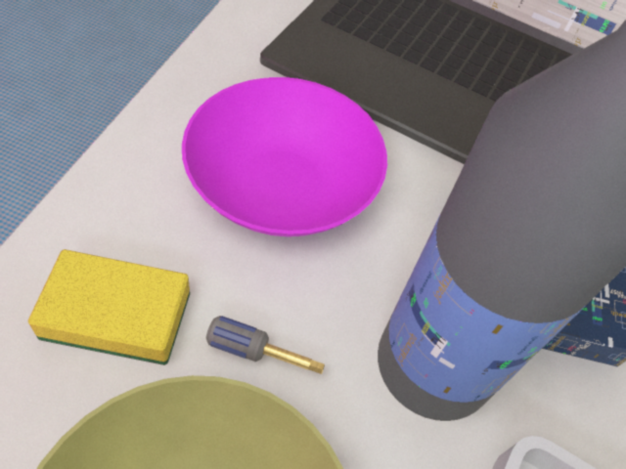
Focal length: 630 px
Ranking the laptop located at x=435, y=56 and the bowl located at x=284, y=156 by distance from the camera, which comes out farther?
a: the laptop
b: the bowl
a: the laptop
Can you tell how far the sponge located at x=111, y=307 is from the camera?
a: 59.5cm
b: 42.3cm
b: 42.3cm
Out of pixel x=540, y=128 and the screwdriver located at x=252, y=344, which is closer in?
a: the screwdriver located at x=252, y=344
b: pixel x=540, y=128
b: pixel x=540, y=128
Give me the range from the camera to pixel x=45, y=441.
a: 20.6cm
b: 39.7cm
b: 39.7cm
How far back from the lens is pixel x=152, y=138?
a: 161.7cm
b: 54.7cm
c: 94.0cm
b: 54.7cm
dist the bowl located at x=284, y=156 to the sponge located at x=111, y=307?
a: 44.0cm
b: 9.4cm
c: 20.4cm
c: 20.4cm
